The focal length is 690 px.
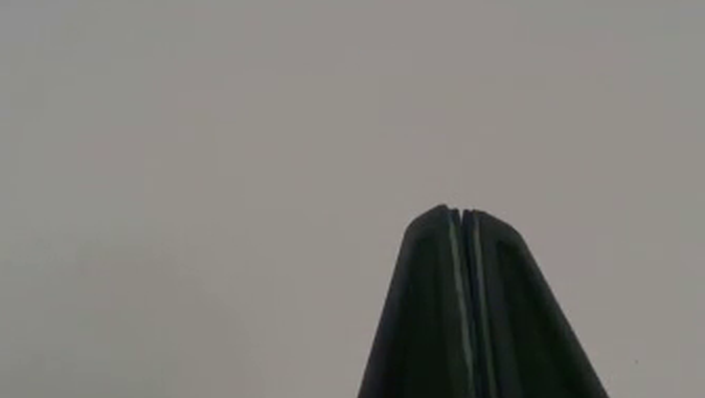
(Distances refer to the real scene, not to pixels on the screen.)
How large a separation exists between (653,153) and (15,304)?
1.204 feet

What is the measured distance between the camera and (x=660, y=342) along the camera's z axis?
31.6 centimetres

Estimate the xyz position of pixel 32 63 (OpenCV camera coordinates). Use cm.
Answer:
(-22.1, -9.3, 50.3)

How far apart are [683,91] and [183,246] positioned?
0.34 m

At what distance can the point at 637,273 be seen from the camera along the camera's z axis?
346mm

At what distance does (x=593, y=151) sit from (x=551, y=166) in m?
0.03

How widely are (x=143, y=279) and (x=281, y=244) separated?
73 mm

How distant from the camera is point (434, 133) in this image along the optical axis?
43.4 centimetres

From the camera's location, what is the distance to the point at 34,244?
15.06 inches

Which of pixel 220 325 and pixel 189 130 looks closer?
pixel 220 325

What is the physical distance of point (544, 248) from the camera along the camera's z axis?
1.187 feet

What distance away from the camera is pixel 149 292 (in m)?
0.36

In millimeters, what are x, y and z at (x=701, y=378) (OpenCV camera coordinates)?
(163, 83, 301)

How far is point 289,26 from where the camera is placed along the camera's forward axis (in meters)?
0.53

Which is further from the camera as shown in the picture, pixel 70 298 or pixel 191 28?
pixel 191 28

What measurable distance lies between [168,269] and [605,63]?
325 millimetres

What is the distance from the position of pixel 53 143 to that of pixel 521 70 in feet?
1.01

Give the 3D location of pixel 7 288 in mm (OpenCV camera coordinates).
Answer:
(-175, 46, 362)

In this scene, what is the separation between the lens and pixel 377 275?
35.6cm

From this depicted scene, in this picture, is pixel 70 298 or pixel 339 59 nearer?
pixel 70 298

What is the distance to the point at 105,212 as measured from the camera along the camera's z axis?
0.40m
